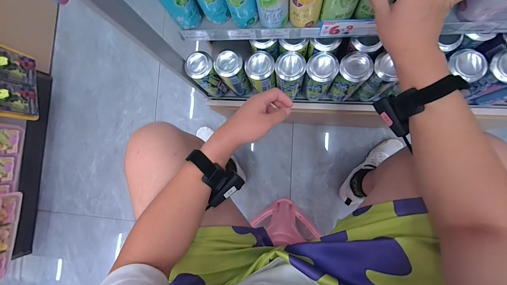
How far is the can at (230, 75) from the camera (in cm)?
53.5
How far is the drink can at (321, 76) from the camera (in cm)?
51.8
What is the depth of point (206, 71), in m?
0.530
